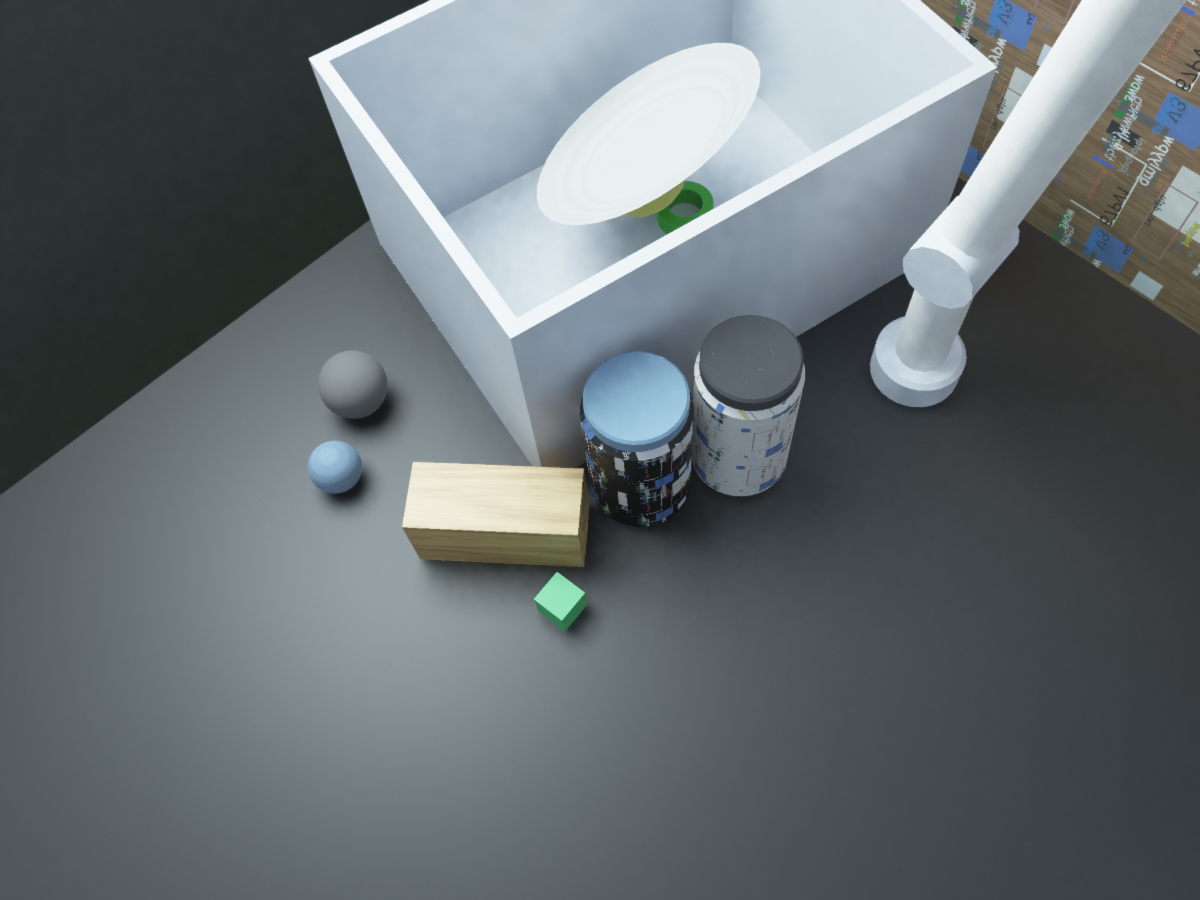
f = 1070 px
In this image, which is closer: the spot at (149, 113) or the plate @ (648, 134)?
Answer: The plate @ (648, 134)
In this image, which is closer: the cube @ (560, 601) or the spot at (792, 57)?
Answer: The cube @ (560, 601)
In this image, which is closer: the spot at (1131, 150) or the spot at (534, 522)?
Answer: The spot at (534, 522)
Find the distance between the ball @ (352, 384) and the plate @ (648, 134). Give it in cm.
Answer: 31.5 cm
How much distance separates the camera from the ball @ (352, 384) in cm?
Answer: 86.6 cm
